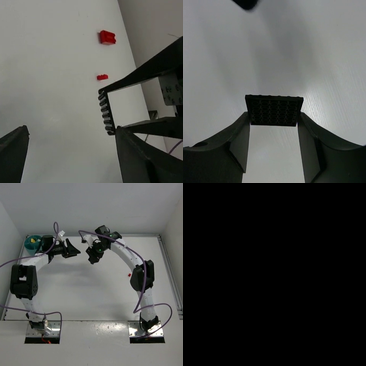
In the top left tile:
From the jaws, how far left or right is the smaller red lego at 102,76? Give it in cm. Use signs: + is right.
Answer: 6.6
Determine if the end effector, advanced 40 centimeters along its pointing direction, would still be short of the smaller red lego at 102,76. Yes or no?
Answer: No.
